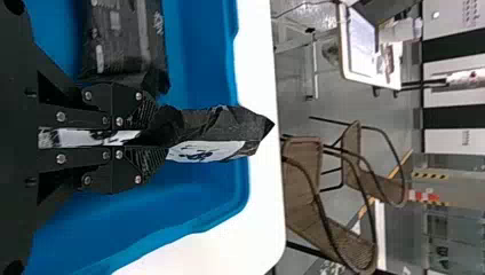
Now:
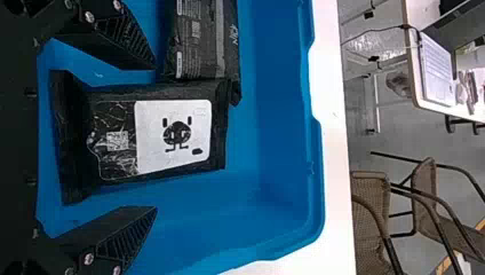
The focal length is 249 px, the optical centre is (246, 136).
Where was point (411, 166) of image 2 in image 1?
[342, 129]
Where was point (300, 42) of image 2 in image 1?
[225, 33]
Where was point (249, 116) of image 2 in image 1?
[181, 101]
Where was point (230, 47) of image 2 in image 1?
[155, 37]
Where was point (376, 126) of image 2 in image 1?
[315, 93]
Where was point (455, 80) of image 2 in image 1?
[377, 53]
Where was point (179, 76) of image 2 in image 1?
[101, 70]
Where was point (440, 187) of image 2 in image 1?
[366, 144]
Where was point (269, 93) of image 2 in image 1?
[199, 79]
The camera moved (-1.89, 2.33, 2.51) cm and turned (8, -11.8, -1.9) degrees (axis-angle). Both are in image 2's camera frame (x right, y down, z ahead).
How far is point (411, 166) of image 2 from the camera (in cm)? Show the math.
In image 1: (342, 129)
Lens distortion: small
Corrected for the turn = (342, 129) rotated by (-8, 11.8, 1.9) degrees = (408, 170)
Disparity in y = 170 - 166 = 4 px, too small to triangulate
Depth by eye: about 255.2 cm
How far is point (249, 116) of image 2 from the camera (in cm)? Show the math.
In image 1: (181, 101)
Lens distortion: small
Corrected for the turn = (181, 101) rotated by (-8, 11.8, 1.9) degrees = (235, 135)
Disparity in y = 135 - 116 = 19 px
Pixels from centre = 135 - 136 = -1 px
Depth = (focal length * move down - pixels from centre * move ahead) / disparity = (249 * 2.33 - (-1) * 2.51) / 19 = (580.17 - (-2.51)) / 19 = 582.68 / 19 = 30.7 cm
